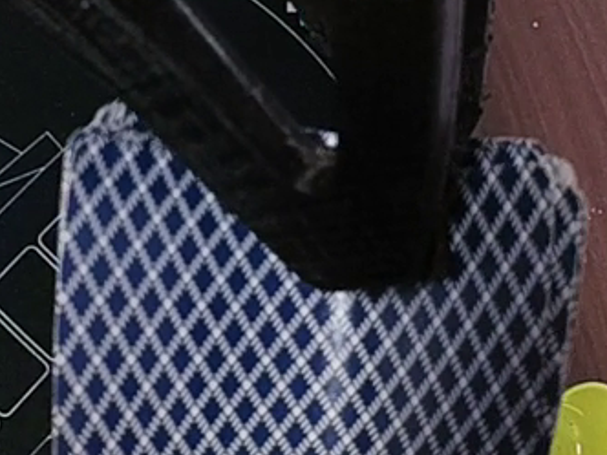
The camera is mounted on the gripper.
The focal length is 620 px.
Would you say the spot at (112,141) lies more than 0.029 m from where the camera is? Write 1 for yes and 0 for no.
1

Along the viewing direction, how far away is the spot at (403,147) in metres? Round it.
Somewhere near 0.06 m.

The deck at (298,430) is how far from the camera in metres? Round it.
I'd say 0.06 m.

The spot at (4,216) is how far from the camera in metres? Round it.
The spot at (4,216) sits about 0.26 m away.

Where along the depth axis is the spot at (24,265), counting from the camera in metres? Round it.
About 0.26 m.

Quick sanity check: the spot at (436,430) more than 0.04 m out from the camera? Write 1 for yes and 0 for no.
1

Judging from the image, how far is the spot at (403,147) from the deck at (298,430) in metres? Round it.
I get 0.03 m.

